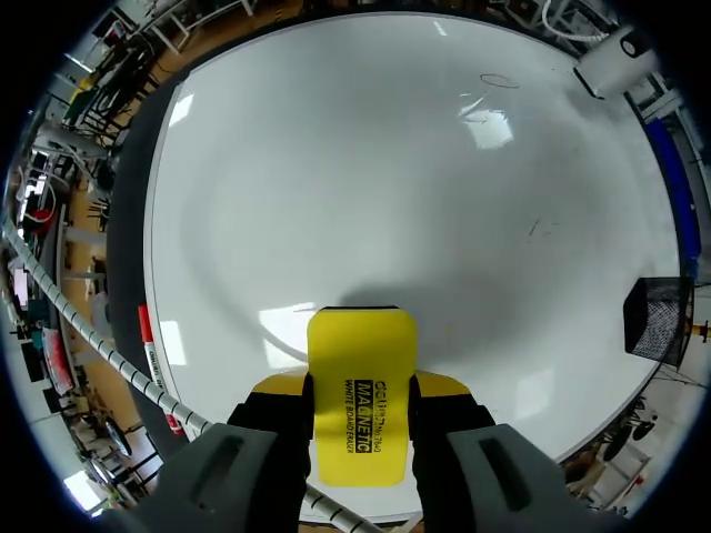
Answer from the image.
(1) What's the z-distance of point column 387, row 144 from the camera?
Solution: Around 148 mm.
(2) distance camera point column 184, row 411
Solution: Close to 149 mm.
(3) Out of point column 529, row 340 and point column 258, row 82, which is closer in?
Solution: That's point column 529, row 340.
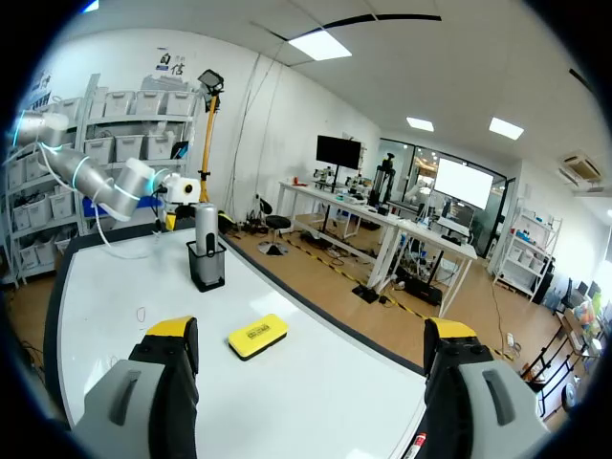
(4) What's the z-distance of point column 226, row 133 from the camera?
Solution: Around 2201 mm.
(5) distance camera point column 173, row 211
Solution: Close to 385 mm.
(6) Out of point column 268, row 213 and point column 310, row 84, which is closer in?
Solution: That's point column 268, row 213.
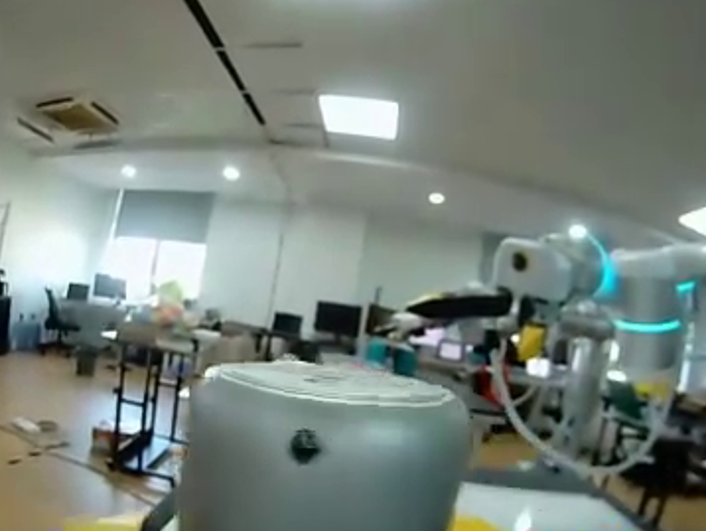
(7) What's the z-distance of point column 127, row 342 from the camera?
Solution: Around 1855 mm.
(8) distance camera point column 150, row 346
Solution: Close to 1845 mm.
(9) Out of point column 237, row 245 and point column 135, row 93, which is closer in?
Solution: That's point column 135, row 93.
